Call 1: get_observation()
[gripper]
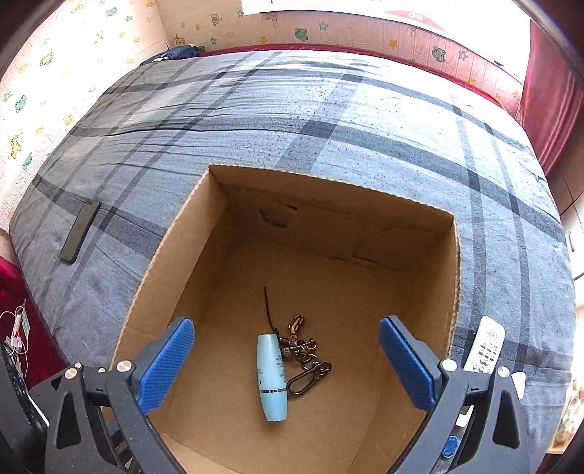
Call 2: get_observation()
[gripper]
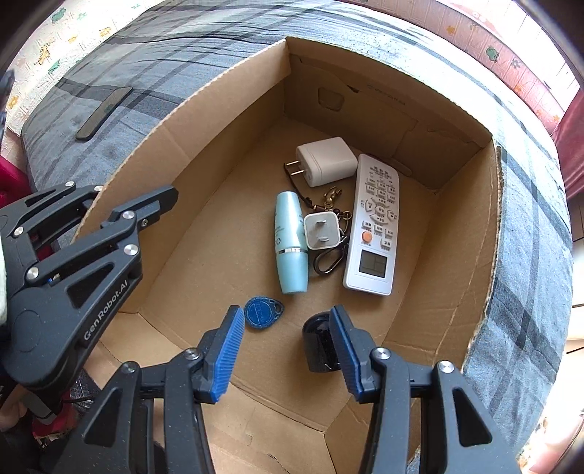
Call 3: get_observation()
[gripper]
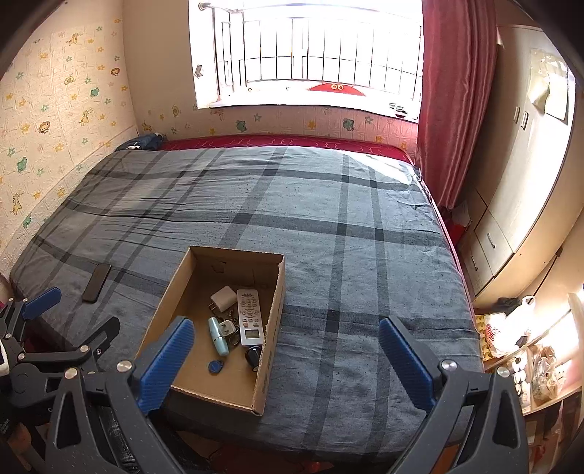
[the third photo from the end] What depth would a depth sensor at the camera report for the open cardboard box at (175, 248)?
I'd estimate 16.5 cm.
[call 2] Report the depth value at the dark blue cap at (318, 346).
It's roughly 14.5 cm from the lens.
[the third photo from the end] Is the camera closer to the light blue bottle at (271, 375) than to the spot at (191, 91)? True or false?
True
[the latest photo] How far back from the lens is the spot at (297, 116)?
Depth: 121.4 cm.
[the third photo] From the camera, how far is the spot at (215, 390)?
Approximately 35.5 cm.
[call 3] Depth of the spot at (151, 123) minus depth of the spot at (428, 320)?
91.1 cm farther.
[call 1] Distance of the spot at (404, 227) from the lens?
I'd estimate 16.7 cm.
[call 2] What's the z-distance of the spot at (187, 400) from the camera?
Its depth is about 5.2 cm.
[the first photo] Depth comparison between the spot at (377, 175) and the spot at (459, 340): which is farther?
The farther one is the spot at (377, 175).
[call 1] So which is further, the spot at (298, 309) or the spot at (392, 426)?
The spot at (298, 309) is more distant.
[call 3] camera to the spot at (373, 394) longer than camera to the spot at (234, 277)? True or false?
False
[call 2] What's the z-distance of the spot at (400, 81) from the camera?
That's 13.2 cm.
